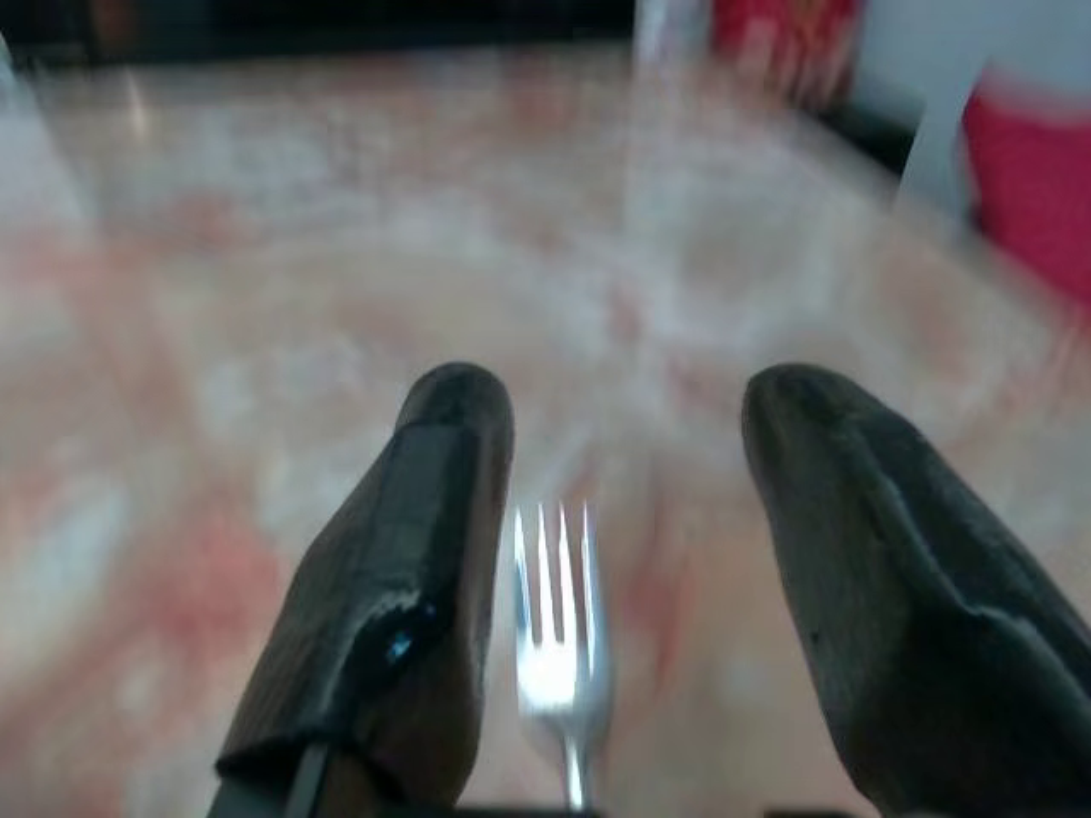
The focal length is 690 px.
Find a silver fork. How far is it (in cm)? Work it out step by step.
Pixel: (554, 655)
Edges: (516, 658), (610, 654)
Span in pixels = sqrt((610 - 516)**2 + (658 - 654)**2) = 94 px
True span ~ 2.3 cm
Depth = focal length * true span / span in pixels = 690 * 2.3 / 94 = 16.9 cm
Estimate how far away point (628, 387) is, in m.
0.258
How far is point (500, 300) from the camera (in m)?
0.307
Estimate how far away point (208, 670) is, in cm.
17.4
